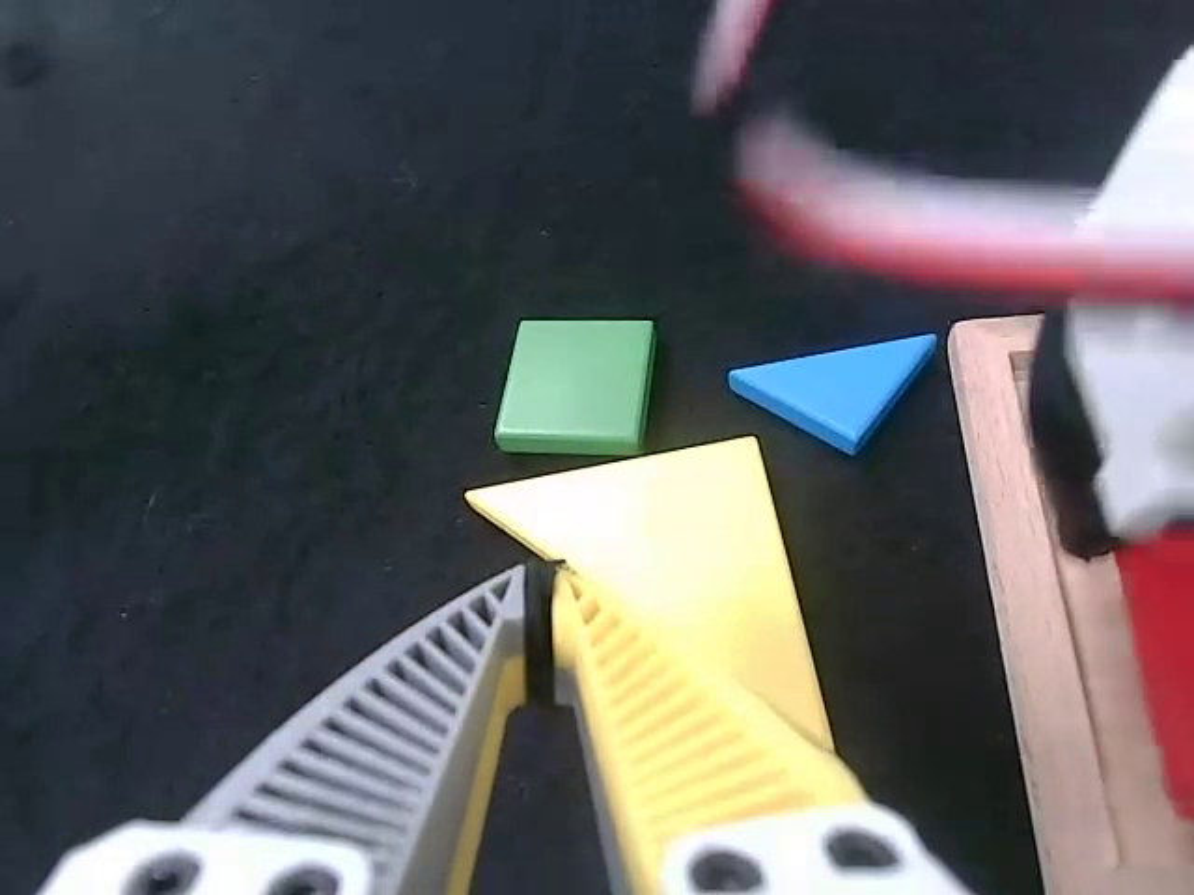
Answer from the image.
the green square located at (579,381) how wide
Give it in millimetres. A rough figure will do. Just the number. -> 34
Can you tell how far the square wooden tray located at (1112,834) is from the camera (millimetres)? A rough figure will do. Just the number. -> 139
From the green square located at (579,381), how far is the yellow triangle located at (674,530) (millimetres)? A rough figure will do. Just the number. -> 43
